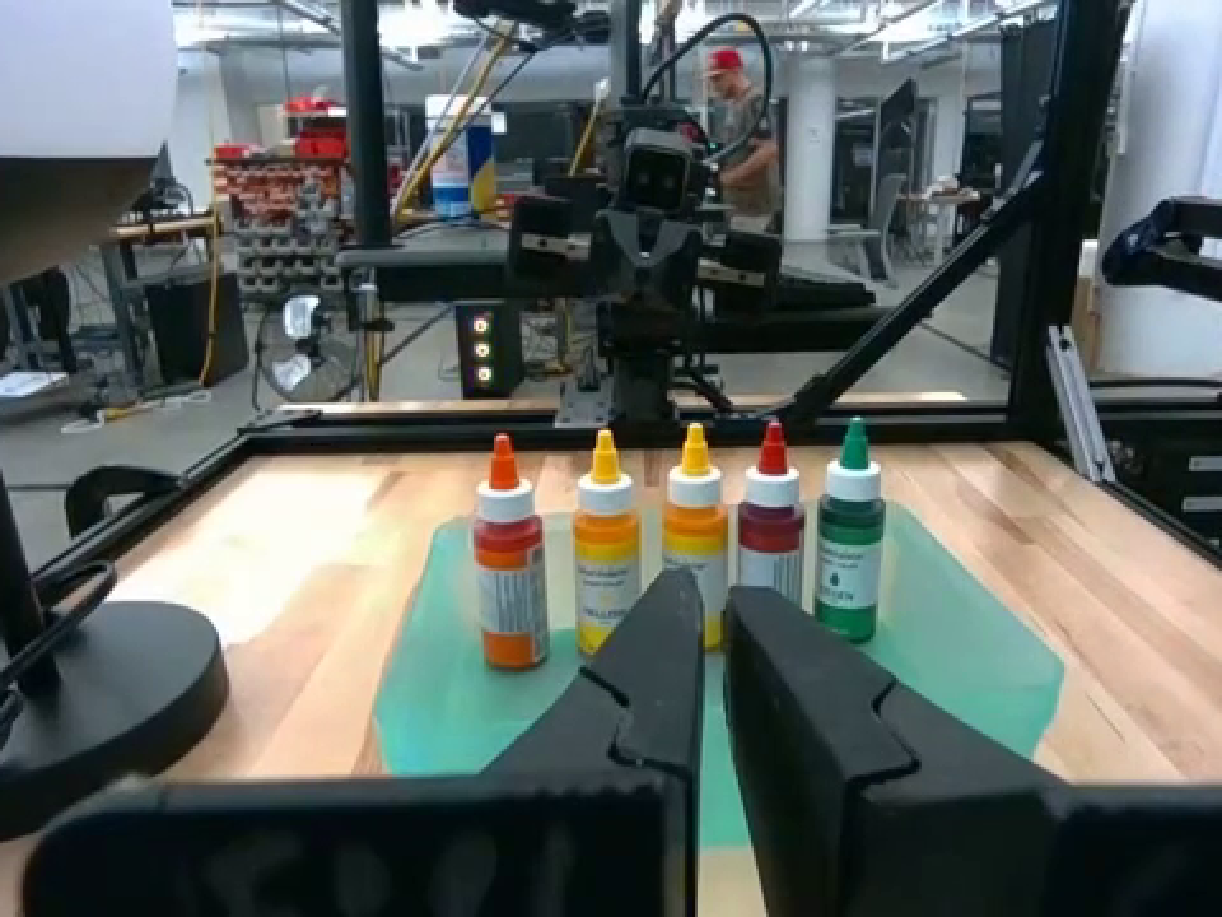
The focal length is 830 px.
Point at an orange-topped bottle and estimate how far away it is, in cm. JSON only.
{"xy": [510, 536], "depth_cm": 42.2}
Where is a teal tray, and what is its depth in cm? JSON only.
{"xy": [950, 645], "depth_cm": 40.2}
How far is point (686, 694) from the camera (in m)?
0.072
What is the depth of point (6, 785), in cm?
33.9
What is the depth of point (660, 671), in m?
0.076
